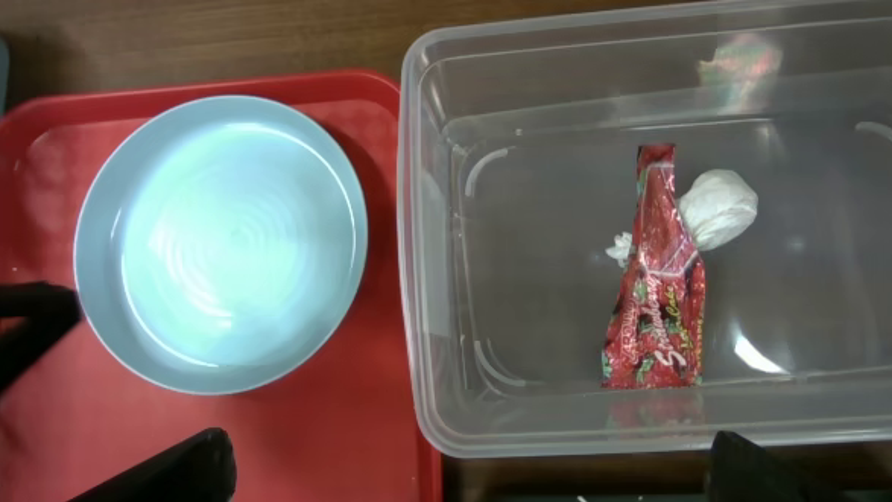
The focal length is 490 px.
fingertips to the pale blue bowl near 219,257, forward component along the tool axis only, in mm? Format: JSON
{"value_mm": 217}
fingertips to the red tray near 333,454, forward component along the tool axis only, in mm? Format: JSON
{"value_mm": 150}
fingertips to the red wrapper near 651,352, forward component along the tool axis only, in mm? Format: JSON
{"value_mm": 157}
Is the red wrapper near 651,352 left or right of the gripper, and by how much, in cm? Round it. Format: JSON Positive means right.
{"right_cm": 10}
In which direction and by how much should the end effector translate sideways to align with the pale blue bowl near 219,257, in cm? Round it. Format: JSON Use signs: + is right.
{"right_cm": -16}
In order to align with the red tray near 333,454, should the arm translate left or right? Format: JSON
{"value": "left"}
